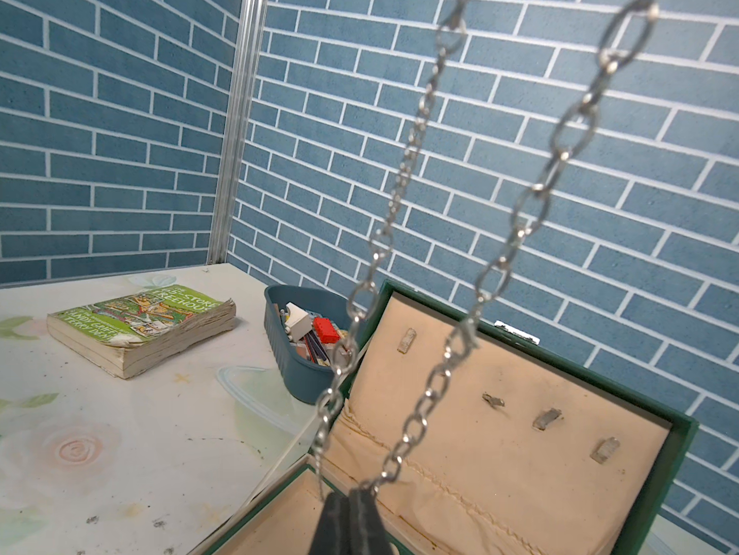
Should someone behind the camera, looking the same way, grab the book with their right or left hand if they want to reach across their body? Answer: Right.
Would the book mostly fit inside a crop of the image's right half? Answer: No.
